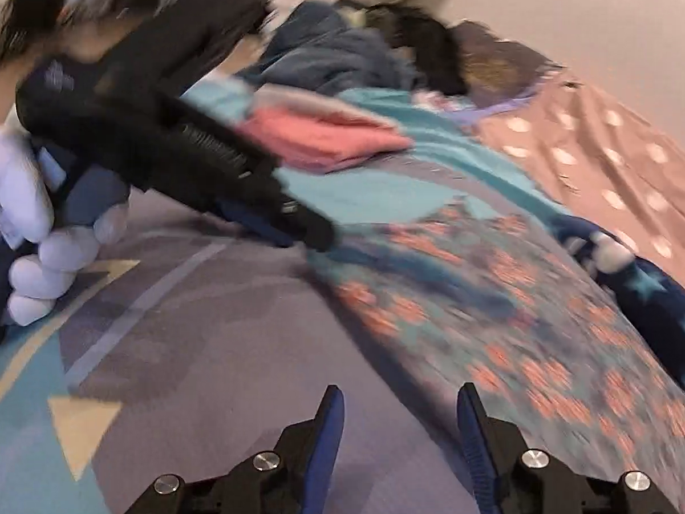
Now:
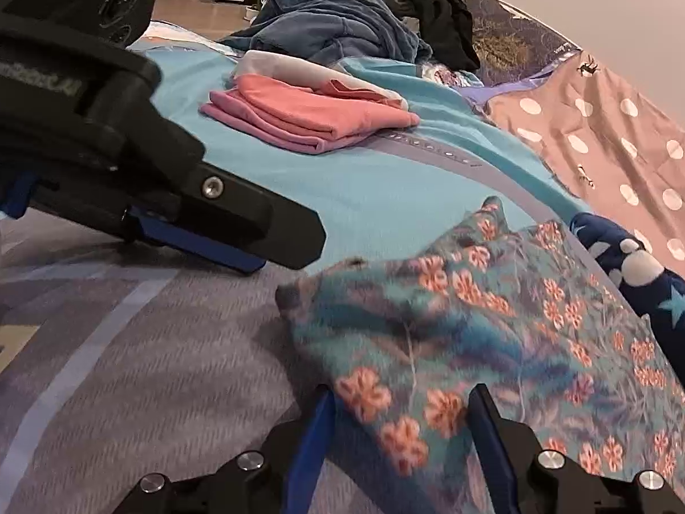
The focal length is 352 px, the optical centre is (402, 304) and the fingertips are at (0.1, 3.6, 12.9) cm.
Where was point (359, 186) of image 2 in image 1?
[358, 192]
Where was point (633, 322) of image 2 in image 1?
[591, 292]
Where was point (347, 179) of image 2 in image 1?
[348, 188]
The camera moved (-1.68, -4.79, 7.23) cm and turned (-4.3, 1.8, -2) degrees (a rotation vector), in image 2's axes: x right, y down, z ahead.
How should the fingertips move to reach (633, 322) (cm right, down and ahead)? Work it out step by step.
In image 1: (591, 292)
Lens distortion: too large to triangulate
Depth ≈ 26.6 cm
Right of the camera ≈ 20.8 cm
Down from the camera ≈ 1.6 cm
From the fingertips = (right, down, depth) - fingertips = (20.8, 1.6, 26.6) - (0.1, 3.6, 12.9) = (20.7, -2.0, 13.7) cm
Would the fingertips close on that exact spot? no
